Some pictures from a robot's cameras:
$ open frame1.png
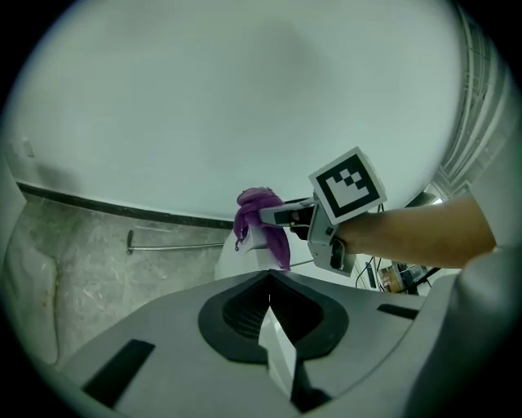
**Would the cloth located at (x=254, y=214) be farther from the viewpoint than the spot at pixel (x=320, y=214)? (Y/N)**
Y

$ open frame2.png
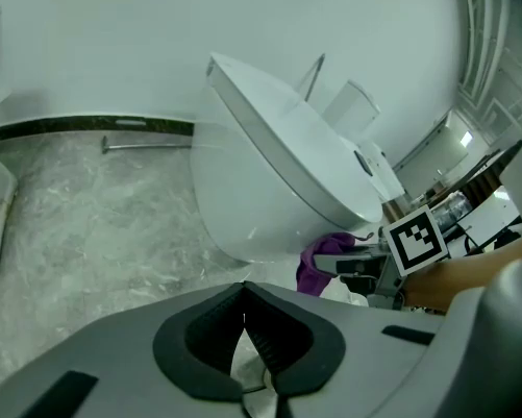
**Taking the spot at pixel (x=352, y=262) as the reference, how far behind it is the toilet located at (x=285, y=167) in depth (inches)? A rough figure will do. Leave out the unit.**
2

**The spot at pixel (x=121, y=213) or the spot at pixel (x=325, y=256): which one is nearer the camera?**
spot at pixel (x=325, y=256)

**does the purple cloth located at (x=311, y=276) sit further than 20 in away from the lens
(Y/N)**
N

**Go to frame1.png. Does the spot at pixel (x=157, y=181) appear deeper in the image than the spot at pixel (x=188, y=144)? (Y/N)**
Y

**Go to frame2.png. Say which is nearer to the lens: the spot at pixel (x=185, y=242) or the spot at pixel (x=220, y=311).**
spot at pixel (x=220, y=311)

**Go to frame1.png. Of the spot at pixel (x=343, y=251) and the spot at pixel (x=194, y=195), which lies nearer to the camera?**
spot at pixel (x=343, y=251)

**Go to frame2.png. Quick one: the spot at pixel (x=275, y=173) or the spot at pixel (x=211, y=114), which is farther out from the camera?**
spot at pixel (x=211, y=114)

